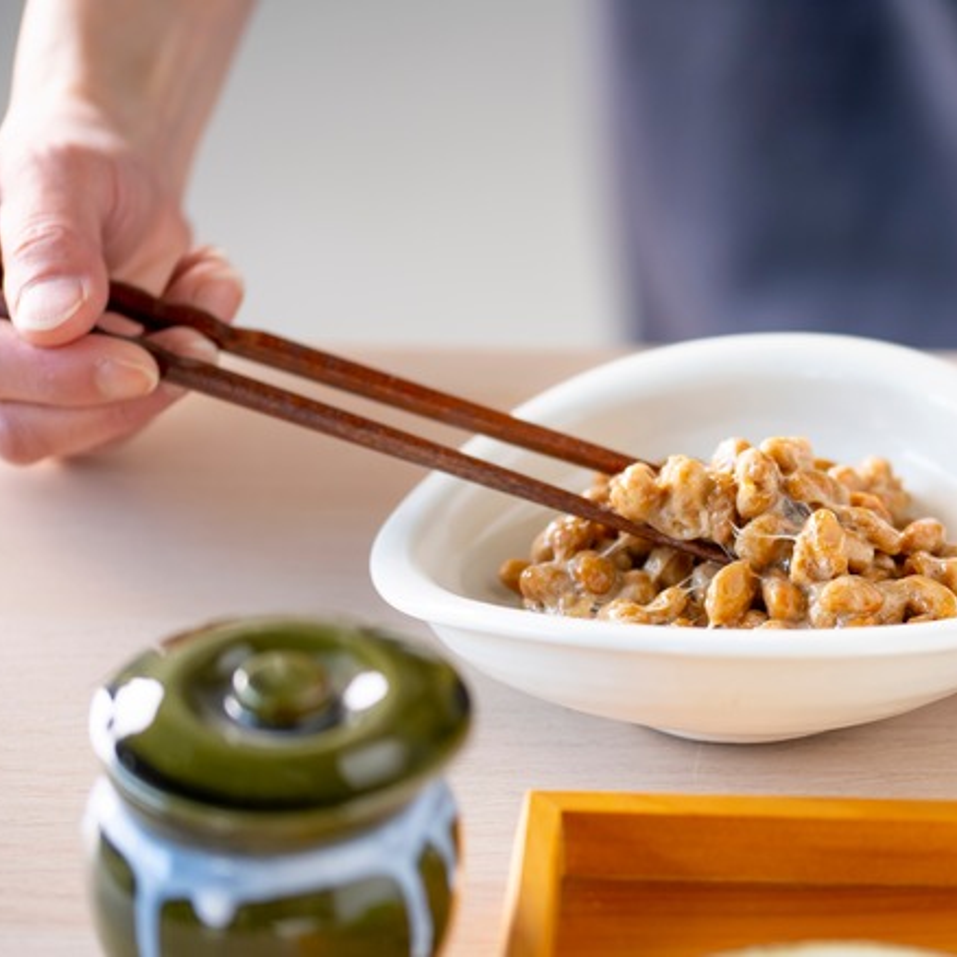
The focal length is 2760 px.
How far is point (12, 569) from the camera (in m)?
0.621
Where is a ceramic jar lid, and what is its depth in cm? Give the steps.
Location: (276, 724)
Edge pixels: (92, 737), (468, 715)
Apparent size = √((468 - 92)² + (737 - 715)²) = 377 px
True size ≈ 6.1 cm
Distance from the camera = focal length × true size / apparent size = 2760 × 6.1 / 377 = 44.7 cm
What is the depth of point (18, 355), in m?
0.606
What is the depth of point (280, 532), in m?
0.641
